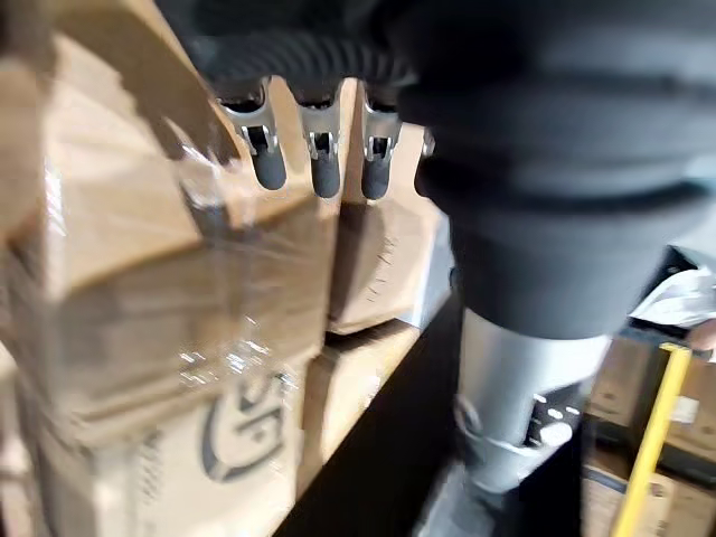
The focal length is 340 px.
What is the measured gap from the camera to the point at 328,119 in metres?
0.132

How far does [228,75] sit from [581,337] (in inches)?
4.22

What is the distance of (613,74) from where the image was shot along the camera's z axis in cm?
4.9

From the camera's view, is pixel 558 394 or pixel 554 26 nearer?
pixel 554 26

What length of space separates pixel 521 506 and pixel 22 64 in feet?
0.796

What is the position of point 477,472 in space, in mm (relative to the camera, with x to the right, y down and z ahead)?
(45, 79, 138)

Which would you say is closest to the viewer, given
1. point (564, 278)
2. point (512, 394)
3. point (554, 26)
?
point (554, 26)

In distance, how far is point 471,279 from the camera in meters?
0.083

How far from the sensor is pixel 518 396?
9.8 centimetres

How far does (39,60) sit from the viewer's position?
0.103 meters

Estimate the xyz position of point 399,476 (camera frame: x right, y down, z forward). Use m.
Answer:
(0.014, 0.085, 0.145)

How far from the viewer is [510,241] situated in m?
0.067

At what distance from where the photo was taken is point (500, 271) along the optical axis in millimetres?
75

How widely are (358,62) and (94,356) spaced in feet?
0.510

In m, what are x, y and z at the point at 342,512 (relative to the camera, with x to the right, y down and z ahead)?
(-0.010, 0.099, 0.143)

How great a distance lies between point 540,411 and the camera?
0.325 ft

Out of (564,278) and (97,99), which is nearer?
(564,278)

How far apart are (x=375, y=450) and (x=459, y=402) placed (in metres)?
0.053

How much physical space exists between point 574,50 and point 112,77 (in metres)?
0.140

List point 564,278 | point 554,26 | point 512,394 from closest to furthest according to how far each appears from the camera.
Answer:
point 554,26 < point 564,278 < point 512,394

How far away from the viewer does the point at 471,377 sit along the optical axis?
0.106 metres

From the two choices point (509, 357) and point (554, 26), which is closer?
point (554, 26)
